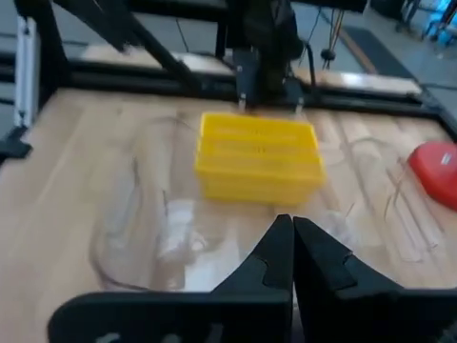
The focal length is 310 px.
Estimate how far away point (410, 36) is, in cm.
417.8
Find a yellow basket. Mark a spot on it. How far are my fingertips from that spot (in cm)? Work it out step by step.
Where the fingertips would meet: pixel (295, 226), depth ≈ 10.9 cm
Yellow basket: pixel (259, 156), depth ≈ 40.3 cm
Forward = object depth - fingertip depth = 40.3 - 10.9 = 29.4 cm
Right of the fingertips ≈ -1.9 cm
Down from the fingertips ≈ -4.1 cm
Total distance = √(forward² + right² + down²) = √(29.4² + (-1.9)² + (-4.1)²) = 29.7 cm
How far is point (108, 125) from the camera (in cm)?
46.2
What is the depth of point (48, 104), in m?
0.473
